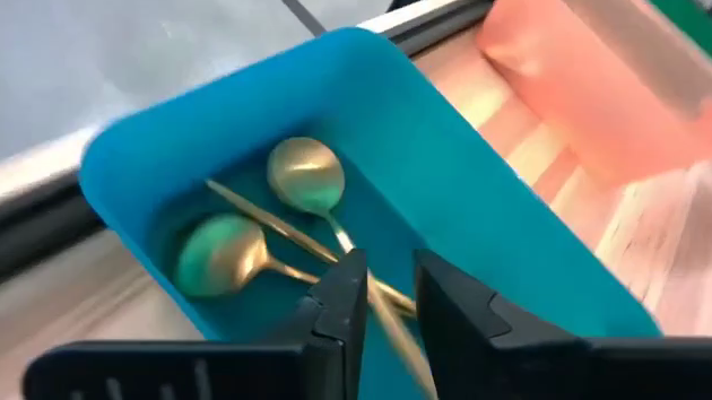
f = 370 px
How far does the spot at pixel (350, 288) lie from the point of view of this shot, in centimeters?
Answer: 7.6 centimeters
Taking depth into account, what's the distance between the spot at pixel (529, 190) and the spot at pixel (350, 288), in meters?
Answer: 0.114 meters
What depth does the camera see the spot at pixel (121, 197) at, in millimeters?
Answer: 116 millimeters
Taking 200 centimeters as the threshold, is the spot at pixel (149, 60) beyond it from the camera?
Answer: nope
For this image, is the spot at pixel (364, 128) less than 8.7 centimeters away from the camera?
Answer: nope
